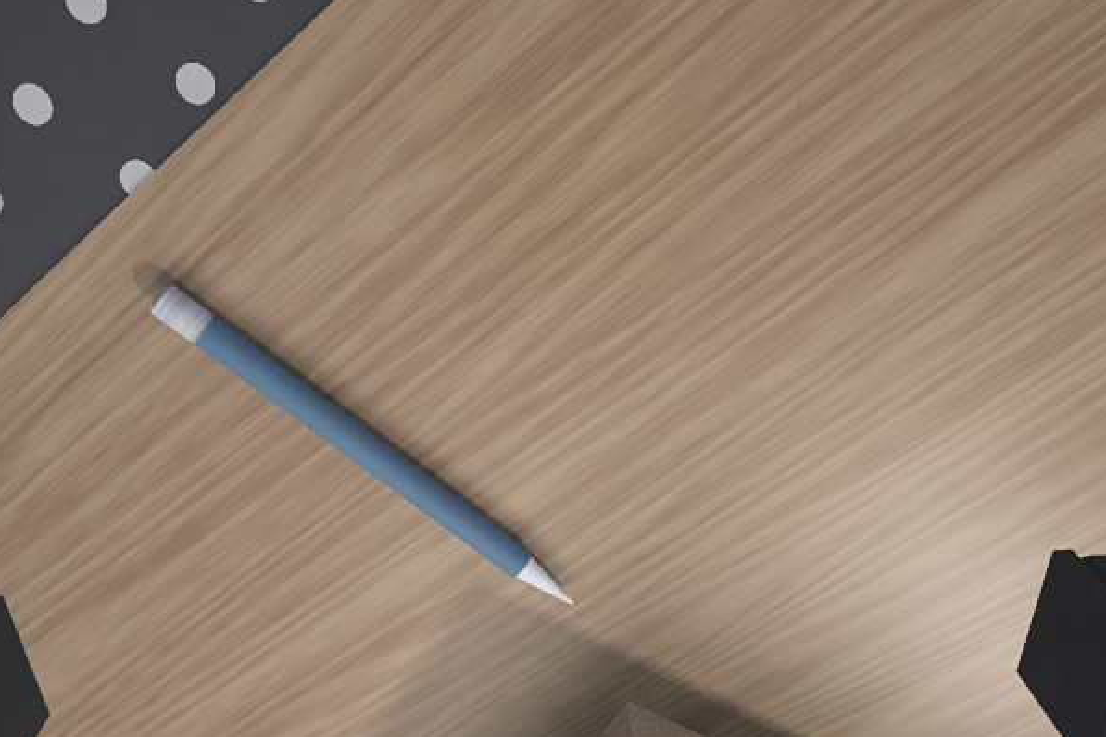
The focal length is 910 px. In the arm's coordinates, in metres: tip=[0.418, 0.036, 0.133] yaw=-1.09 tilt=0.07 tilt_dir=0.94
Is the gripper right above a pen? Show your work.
Pen: pixel (347, 436)
Spot straight below the gripper: (537, 325)
Gap right in the picture ≈ -0.040 m
Gap up in the picture ≈ -0.021 m
Picture right, in the arm's axes = (cos(yaw), sin(yaw)) = (cos(-1.09), sin(-1.09)) = (0.462, -0.887)
Picture up, in the arm's axes = (-sin(yaw), cos(yaw)) = (0.887, 0.462)
Move = gap right × picture right + gap up × picture up = -0.040 × (0.462, -0.887) + (-0.021) × (0.887, 0.462) = (-0.037, 0.026) m
Target = tip + move = (0.418, 0.036) + (-0.037, 0.026) = (0.381, 0.062) m
Distance to move = √((-0.037)² + 0.026²) = 0.045 m
Lined up (within 0.02 m)? 0.045 ≥ 0.02, so no
